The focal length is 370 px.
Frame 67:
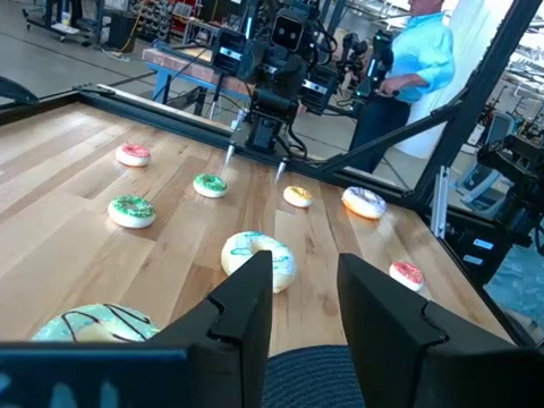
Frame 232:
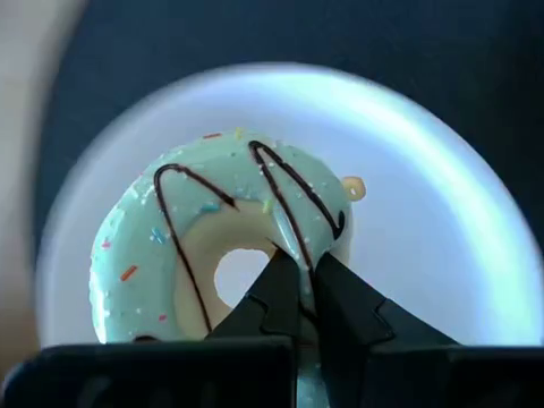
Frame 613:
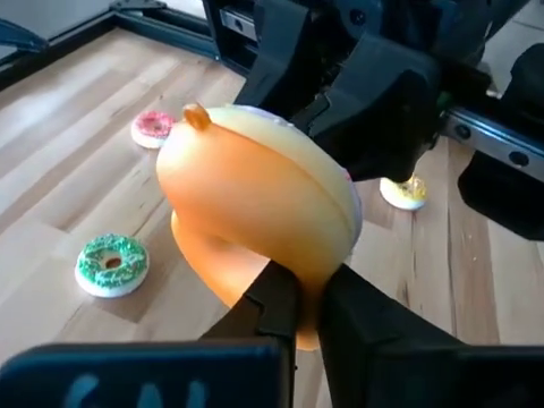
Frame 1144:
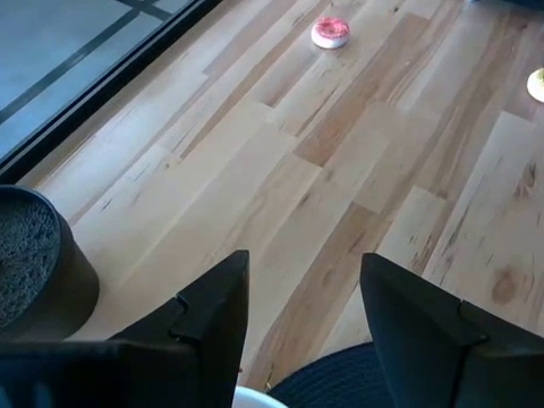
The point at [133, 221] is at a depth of 0.374 metres.
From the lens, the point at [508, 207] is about 0.356 metres away.
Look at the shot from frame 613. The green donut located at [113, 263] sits 0.272 metres from the camera.
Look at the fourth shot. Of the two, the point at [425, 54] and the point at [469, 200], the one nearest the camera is the point at [469, 200].
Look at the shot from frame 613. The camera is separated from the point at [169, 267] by 0.296 metres.
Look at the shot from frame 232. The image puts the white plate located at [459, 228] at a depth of 0.149 metres.
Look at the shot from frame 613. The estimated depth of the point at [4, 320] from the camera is 0.249 metres.
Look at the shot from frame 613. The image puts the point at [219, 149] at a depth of 0.083 metres.
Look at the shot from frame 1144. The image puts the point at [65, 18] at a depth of 1.993 metres.
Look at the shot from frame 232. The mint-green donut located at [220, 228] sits 0.103 metres from the camera.
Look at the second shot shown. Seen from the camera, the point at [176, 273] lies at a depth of 0.101 metres.
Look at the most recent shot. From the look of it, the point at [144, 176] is 0.401 metres from the camera.
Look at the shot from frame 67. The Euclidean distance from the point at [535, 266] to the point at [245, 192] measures 0.938 metres.
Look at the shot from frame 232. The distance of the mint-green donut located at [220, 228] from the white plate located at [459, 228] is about 0.103 metres.
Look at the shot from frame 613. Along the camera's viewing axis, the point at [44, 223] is 0.304 metres out.
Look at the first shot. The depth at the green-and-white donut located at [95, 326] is 0.241 metres.
